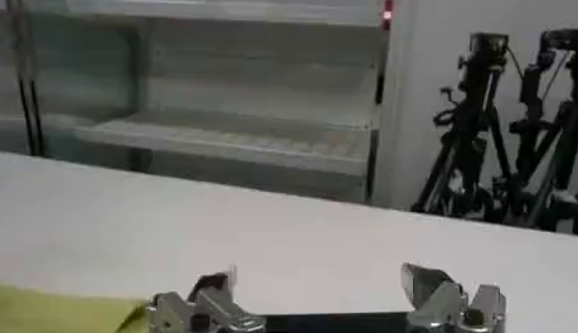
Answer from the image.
pixel 233,102 depth (m):
1.5
pixel 294,143 to pixel 247,122 straight line (m):
0.3
pixel 233,102 distance from pixel 455,91 (m):
0.8
pixel 91,119 camera range (m):
1.4
far object pixel 455,91 vs pixel 547,221:
pixel 455,91
